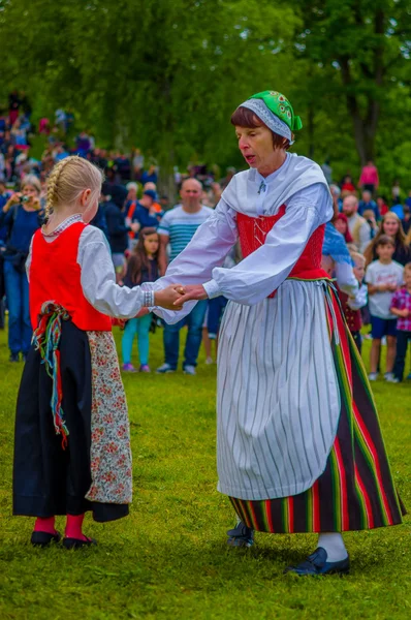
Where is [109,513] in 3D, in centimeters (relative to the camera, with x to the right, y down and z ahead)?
(-45, 95, 545)

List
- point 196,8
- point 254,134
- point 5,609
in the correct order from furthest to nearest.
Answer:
point 196,8 → point 254,134 → point 5,609

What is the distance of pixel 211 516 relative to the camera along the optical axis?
21.3ft

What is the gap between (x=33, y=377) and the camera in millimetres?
5539

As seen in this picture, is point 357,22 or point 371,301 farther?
point 357,22

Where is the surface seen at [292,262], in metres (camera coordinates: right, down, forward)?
(0.39, -0.21, 5.17)

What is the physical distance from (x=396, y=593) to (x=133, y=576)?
1.14 meters

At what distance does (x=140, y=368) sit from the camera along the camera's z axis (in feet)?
42.5

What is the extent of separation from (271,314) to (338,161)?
152ft

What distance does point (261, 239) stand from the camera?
5477 millimetres

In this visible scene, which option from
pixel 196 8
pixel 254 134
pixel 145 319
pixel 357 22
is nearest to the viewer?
pixel 254 134

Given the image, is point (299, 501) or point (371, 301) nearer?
point (299, 501)

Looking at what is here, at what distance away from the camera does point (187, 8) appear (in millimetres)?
30375

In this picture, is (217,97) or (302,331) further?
(217,97)

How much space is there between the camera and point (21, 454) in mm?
5516

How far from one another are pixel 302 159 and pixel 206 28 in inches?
1034

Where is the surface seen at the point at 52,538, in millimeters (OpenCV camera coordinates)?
(-737, 1099, 5605)

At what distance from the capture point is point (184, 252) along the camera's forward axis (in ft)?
18.9

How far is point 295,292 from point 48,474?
144 cm

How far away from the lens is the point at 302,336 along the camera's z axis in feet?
17.5

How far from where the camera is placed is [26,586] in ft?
16.1

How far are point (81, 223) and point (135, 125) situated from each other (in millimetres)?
26596

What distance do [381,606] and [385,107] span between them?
118ft
